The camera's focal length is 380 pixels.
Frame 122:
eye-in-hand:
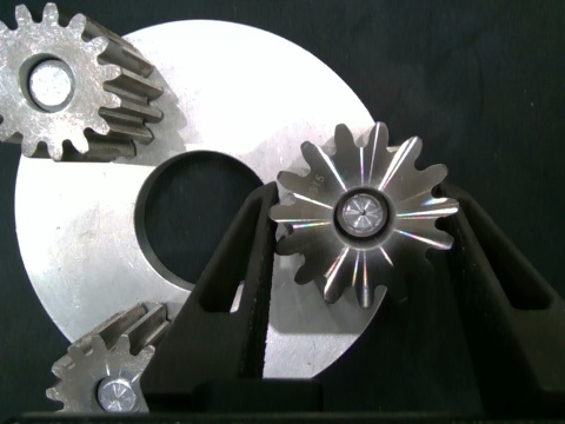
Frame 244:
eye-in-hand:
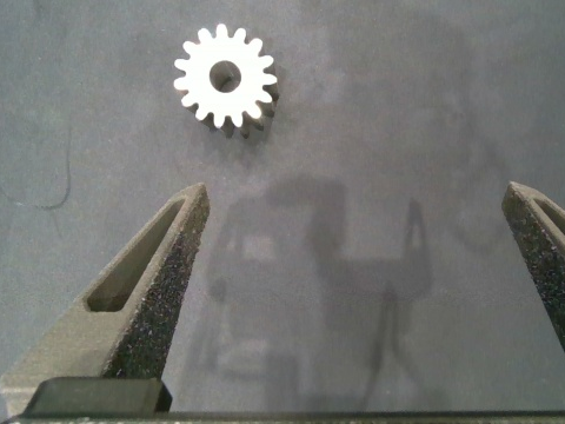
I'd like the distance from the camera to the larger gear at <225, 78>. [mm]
roughly 210 mm

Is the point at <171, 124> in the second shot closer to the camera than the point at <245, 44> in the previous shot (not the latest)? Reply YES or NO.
NO

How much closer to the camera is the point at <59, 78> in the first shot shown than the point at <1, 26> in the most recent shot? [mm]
113 mm

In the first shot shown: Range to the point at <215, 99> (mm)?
roughly 134 mm

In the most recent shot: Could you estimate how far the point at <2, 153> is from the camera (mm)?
roughly 228 mm

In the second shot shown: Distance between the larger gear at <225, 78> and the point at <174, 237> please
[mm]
roughly 134 mm

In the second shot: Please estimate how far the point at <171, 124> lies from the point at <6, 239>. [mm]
roughly 113 mm

